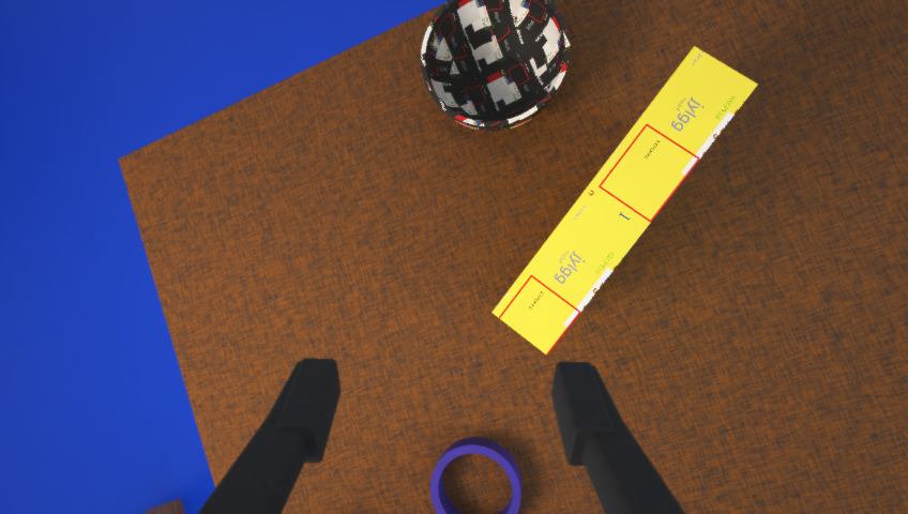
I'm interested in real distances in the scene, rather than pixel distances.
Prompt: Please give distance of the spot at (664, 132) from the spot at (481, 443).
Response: 0.341 m.

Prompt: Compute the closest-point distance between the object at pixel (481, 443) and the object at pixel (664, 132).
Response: 0.131 m.

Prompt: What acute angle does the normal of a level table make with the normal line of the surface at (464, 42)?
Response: 51°.

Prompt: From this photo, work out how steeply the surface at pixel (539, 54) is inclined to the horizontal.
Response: 47°.

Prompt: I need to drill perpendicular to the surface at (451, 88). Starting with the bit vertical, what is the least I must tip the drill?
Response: 51°.

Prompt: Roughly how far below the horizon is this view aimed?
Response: 80°.

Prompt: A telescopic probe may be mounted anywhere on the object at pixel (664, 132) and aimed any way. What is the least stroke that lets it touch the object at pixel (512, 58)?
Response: 0.079 m.

